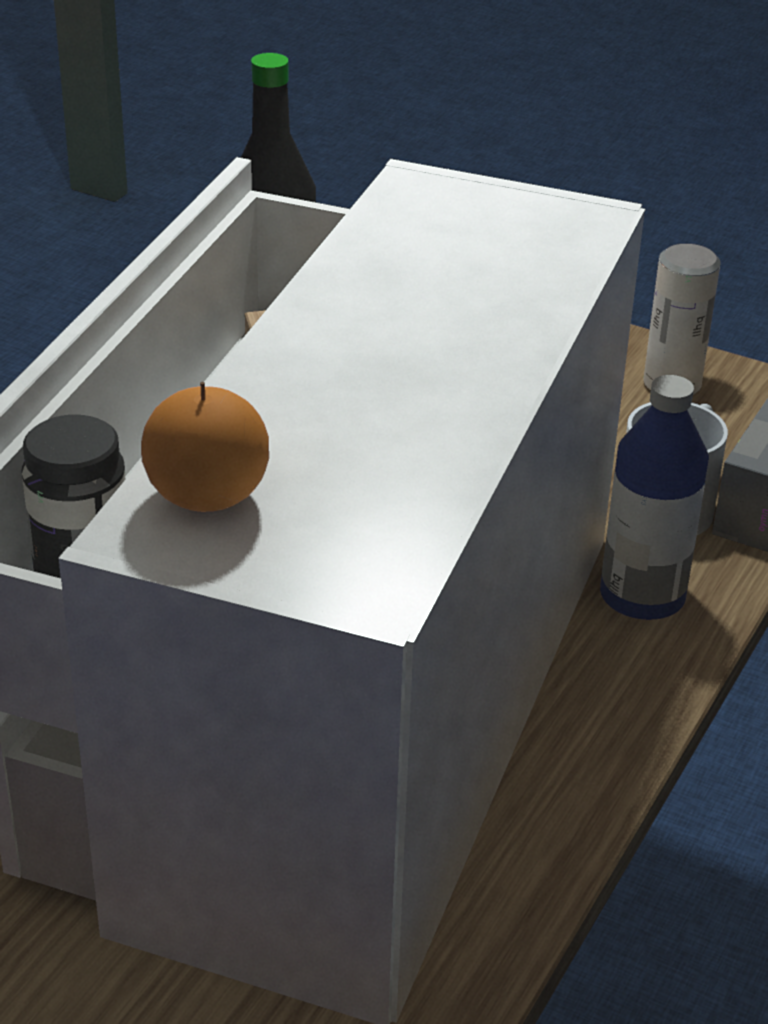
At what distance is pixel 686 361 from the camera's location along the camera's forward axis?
5.176ft

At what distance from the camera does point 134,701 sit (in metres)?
0.96

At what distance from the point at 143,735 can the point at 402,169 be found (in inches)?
20.21

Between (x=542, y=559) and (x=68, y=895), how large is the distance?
37.5cm

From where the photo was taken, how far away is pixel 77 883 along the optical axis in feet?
3.62

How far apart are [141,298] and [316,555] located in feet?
1.13

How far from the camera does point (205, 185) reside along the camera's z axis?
3.55 m

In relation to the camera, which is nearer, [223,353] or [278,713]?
[278,713]

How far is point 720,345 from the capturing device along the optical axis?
310.0 centimetres

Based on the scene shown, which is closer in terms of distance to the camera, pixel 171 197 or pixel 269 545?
pixel 269 545

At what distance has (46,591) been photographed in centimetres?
96.3

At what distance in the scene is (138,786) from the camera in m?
1.00

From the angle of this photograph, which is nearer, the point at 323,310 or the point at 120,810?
the point at 120,810

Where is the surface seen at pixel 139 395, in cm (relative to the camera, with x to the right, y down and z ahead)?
(-16.8, -8.0, 121.3)

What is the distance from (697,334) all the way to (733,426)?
0.09m

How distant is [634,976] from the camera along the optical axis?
1995 mm

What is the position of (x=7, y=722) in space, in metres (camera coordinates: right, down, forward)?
(-0.224, 0.125, 1.051)
